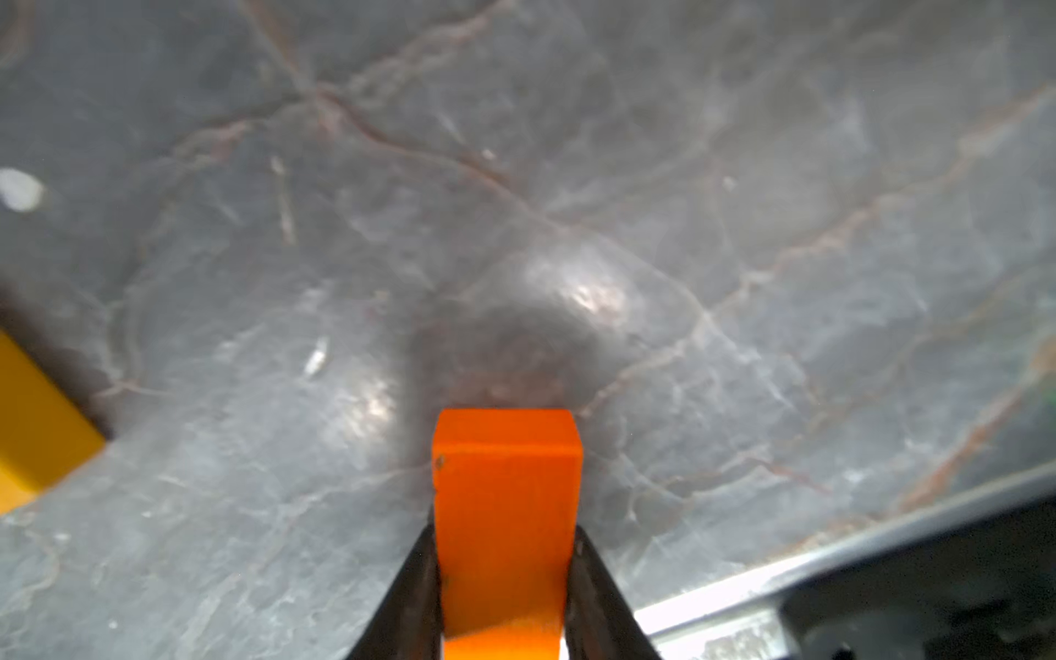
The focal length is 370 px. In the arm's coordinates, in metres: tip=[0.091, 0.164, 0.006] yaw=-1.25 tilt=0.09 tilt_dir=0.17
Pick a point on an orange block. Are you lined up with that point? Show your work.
Orange block: at (506, 485)
Going straight down, the gripper lands at: (514, 541)
Error right in the picture ~ -0.002 m
Error up in the picture ~ 0.029 m
Picture right, in the arm's axes = (cos(yaw), sin(yaw)) = (cos(-1.25), sin(-1.25)) = (0.315, -0.949)
Picture up, in the arm's axes = (-sin(yaw), cos(yaw)) = (0.949, 0.315)
Move = error right * picture right + error up * picture up = -0.002 * (0.315, -0.949) + 0.029 * (0.949, 0.315) = (0.027, 0.011) m
New position = tip + move = (0.091, 0.164) + (0.027, 0.011) = (0.118, 0.175) m
Distance to move = sqrt(0.027**2 + 0.011**2) = 0.029 m
Lined up (within 0.02 m)? 0.029 >= 0.02, so no
